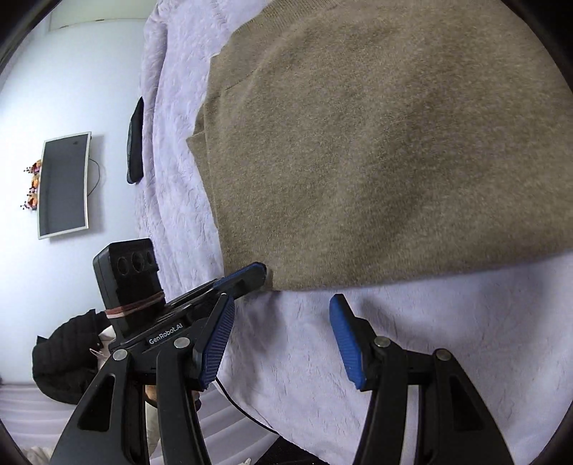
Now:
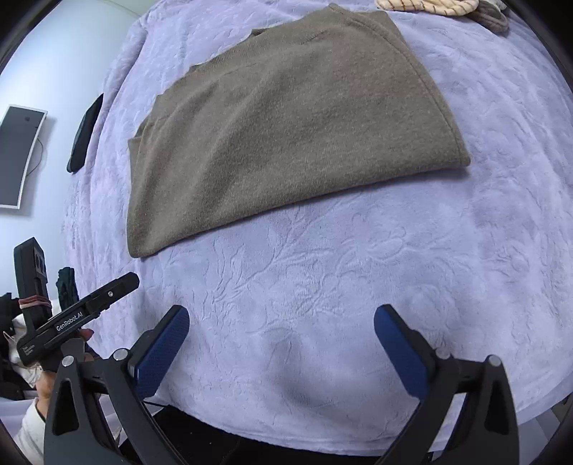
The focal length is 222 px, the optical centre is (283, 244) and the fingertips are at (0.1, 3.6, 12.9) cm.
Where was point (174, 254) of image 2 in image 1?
[303, 310]
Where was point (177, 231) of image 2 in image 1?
[309, 276]
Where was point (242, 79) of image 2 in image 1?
[366, 10]
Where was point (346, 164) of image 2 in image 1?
out of view
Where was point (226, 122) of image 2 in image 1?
[372, 79]
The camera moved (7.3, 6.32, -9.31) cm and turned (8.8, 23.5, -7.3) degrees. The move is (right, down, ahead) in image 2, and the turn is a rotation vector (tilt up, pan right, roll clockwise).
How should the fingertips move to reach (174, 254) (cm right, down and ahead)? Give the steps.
Match in image 1: (303, 310)
Lens distortion: small
With the camera's turn undone = (303, 310) rotated by (-8.8, -23.5, 7.3) degrees = (195, 351)
Disparity in y = 351 - 254 = 97 px
Pixels from centre = 351 - 244 = 107 px
Depth = (focal length × move down - pixels from centre × move ahead) / disparity = (222 × 6.32 - 107 × (-9.31)) / 97 = (1403.04 - (-996.17)) / 97 = 2399.21 / 97 = 24.7 cm
Right of the camera ≈ -13.2 cm
Down from the camera ≈ 1.1 cm
From the fingertips = (right, down, depth) - fingertips = (-13.2, 1.1, 24.7) - (0.1, 3.6, 12.9) = (-13.3, -2.5, 11.8) cm
Is that point where the fingertips would close? no
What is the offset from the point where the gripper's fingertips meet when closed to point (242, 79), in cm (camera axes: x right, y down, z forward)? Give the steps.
Match in image 1: (366, 10)
Lens distortion: too large to triangulate
Depth ≈ 19.3 cm
Right of the camera ≈ -4.5 cm
Down from the camera ≈ -18.4 cm
From the fingertips = (right, down, depth) - fingertips = (-4.5, -18.4, 19.3) - (0.1, 3.6, 12.9) = (-4.6, -22.0, 6.4) cm
Is that point where the fingertips would close? no
